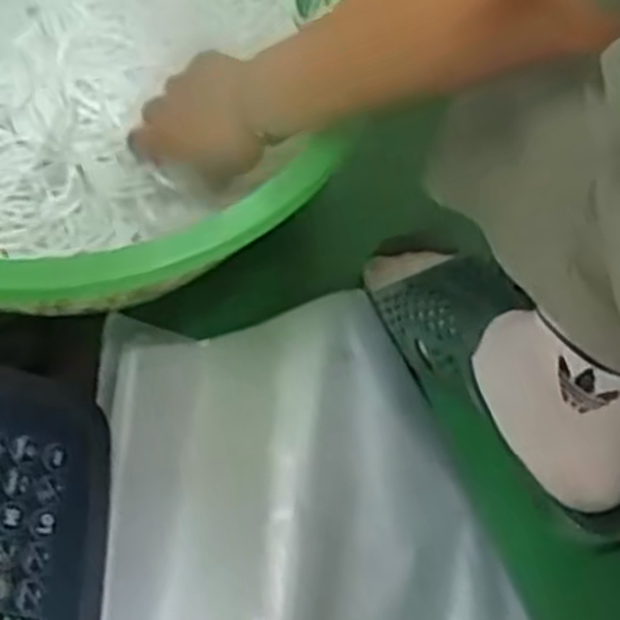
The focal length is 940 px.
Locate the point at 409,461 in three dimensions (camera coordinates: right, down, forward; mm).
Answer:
(63, 96, 612)

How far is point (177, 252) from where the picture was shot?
50.6 cm

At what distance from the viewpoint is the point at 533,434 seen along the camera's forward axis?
555 millimetres

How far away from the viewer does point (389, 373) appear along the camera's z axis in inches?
24.57

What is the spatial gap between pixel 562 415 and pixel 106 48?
1.334 feet

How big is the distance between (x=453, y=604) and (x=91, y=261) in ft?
0.987

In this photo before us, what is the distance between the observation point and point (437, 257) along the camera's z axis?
660mm

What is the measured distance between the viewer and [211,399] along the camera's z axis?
0.641m

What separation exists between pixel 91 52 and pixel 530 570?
0.464 m

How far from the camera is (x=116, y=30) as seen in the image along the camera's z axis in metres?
0.679

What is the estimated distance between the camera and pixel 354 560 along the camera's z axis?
0.577m

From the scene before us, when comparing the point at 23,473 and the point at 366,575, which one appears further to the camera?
the point at 366,575

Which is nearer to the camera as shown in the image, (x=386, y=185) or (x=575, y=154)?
(x=575, y=154)

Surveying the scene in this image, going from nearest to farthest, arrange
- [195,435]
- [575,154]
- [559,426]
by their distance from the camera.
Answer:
[575,154], [559,426], [195,435]

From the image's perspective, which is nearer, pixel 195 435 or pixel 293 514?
pixel 293 514

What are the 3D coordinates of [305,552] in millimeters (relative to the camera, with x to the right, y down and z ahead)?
(-3, 142, 565)

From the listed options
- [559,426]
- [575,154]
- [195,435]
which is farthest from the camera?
[195,435]

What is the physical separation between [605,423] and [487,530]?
11.4 centimetres

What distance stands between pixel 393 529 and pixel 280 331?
145 mm

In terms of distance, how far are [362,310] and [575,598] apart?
22.1 cm

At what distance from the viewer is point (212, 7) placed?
69.3cm

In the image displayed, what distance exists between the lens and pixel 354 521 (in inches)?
23.08

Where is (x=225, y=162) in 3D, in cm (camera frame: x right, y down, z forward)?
(-5.5, -9.5, 60.0)
